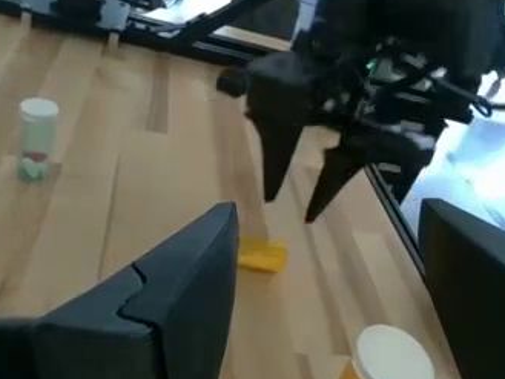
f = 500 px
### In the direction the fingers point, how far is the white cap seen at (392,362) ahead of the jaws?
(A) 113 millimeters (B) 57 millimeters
(A) 113 millimeters

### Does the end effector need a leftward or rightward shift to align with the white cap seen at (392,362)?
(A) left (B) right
(B) right

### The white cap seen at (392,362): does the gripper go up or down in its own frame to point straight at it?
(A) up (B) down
(B) down

